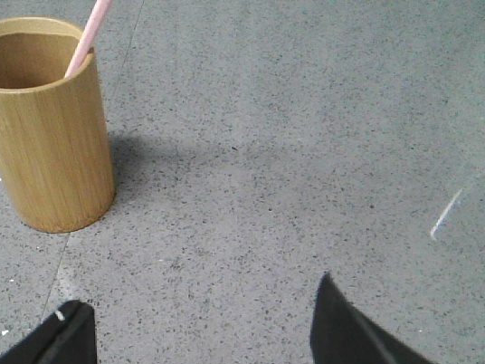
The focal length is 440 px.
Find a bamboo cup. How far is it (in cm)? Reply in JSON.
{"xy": [41, 128], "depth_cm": 26.2}
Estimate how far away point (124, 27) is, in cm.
53.4
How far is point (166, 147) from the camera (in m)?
0.406
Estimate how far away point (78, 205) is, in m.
0.325
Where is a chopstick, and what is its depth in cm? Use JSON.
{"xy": [87, 37], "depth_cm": 25.9}
